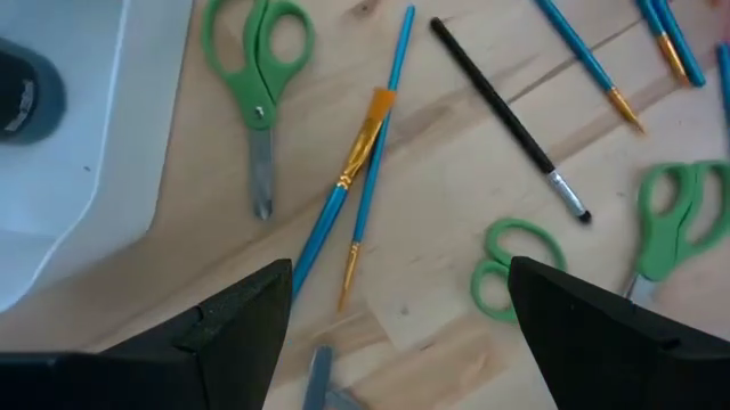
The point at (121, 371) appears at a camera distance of 43 mm.
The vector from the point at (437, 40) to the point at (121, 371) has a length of 202 mm.
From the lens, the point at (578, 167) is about 209 mm away.
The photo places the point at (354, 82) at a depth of 198 mm.
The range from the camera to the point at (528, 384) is 218 mm.
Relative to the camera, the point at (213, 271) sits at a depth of 201 mm.
